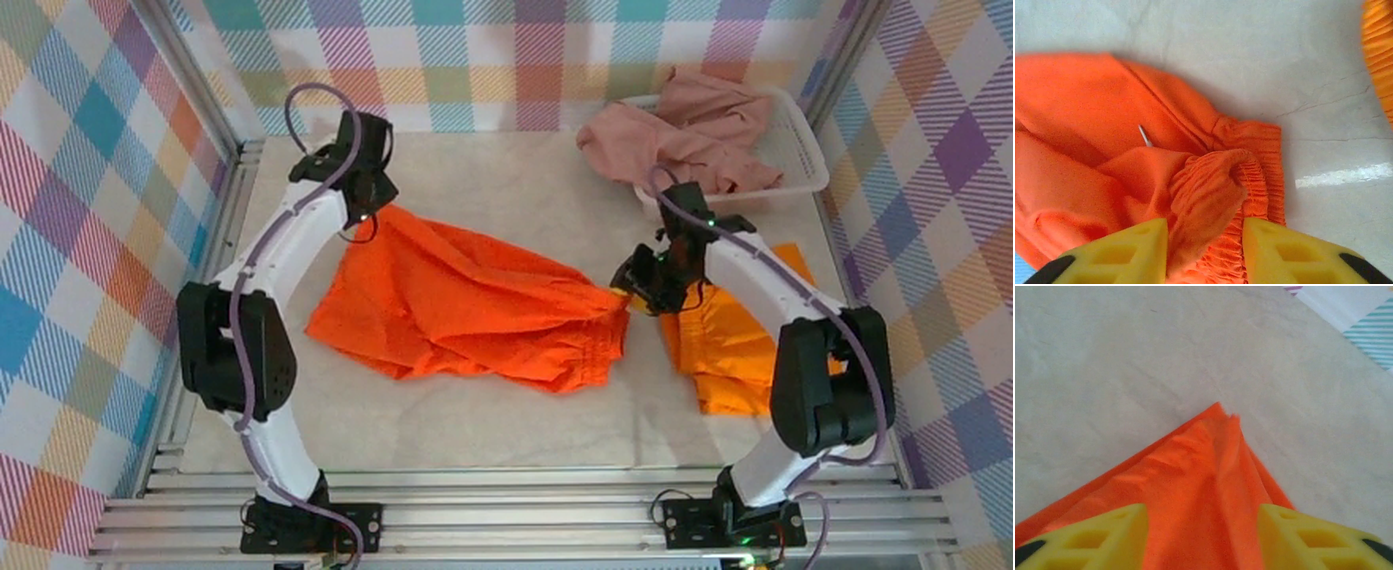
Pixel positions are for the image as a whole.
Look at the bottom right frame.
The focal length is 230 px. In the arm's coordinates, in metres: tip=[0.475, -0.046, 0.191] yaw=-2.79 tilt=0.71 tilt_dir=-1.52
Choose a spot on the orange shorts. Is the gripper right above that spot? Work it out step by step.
Orange shorts: pixel (1204, 475)
Spot straight below the gripper: (1165, 495)
Offset right in the picture: about 0.040 m
Offset up in the picture: about 0.019 m
Picture right, in the arm's axes = (cos(yaw), sin(yaw)) = (cos(-2.79), sin(-2.79)) = (-0.939, -0.344)
Picture up, in the arm's axes = (-sin(yaw), cos(yaw)) = (0.344, -0.939)
Move = offset right * picture right + offset up * picture up = 0.040 * (-0.939, -0.344) + 0.019 * (0.344, -0.939) = (-0.031, -0.032) m
New position = tip + move = (0.475, -0.046) + (-0.031, -0.032) = (0.444, -0.078) m
Distance to move = sqrt((-0.031)^2 + (-0.032)^2) = 0.045 m
Lined up (within 0.02 m)? 0.045 >= 0.02, so no
